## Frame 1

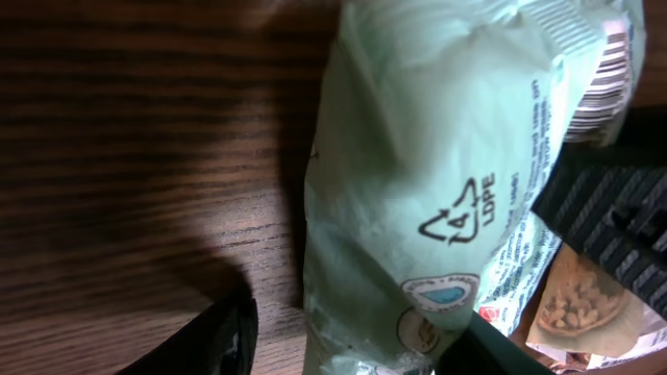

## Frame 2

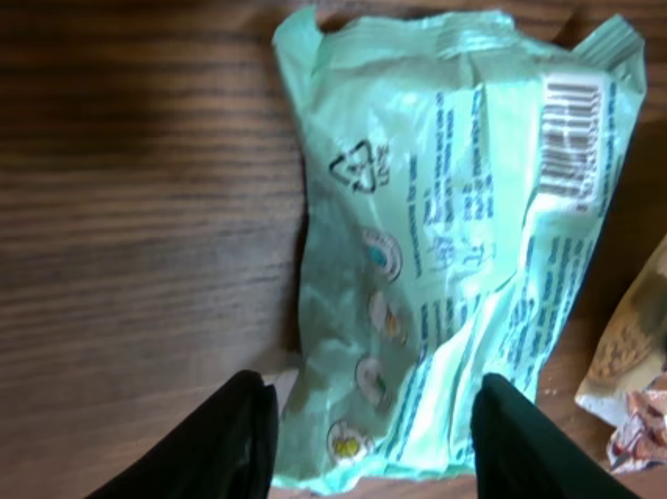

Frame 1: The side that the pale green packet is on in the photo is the right.
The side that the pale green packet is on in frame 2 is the right.
